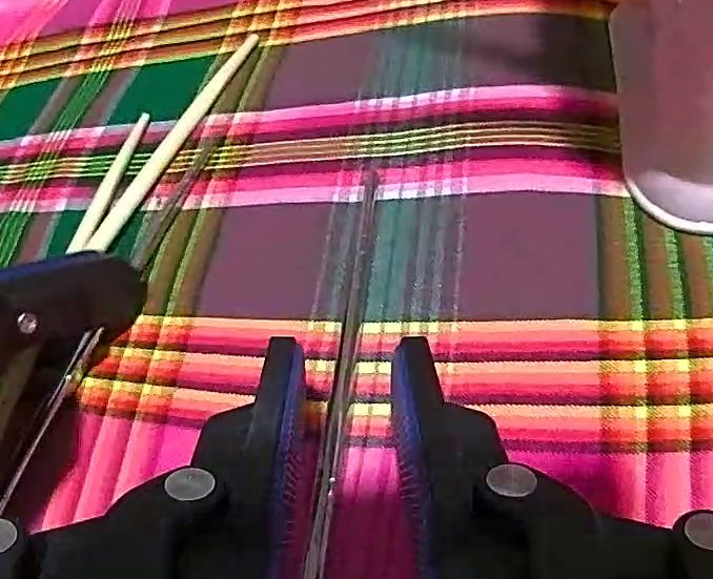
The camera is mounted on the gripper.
Input: From where this photo was taken, how far away is point (582,293)?
A. 3.0 in
B. 5.8 in
Output: B
Input: What's the depth to point (409,198)?
A. 6.8 in
B. 3.5 in
Output: A
Input: Let me know the depth of point (379,63).
A. 16.9 in
B. 8.1 in
Output: B
Input: How far off is point (166,383) from whoever took this picture?
A. 13.1 in
B. 53.6 in
C. 6.5 in
D. 26.5 in
Output: C
Input: Depth check: which is nearer the camera, point (15,23) or point (546,548)?
A. point (15,23)
B. point (546,548)
Output: B
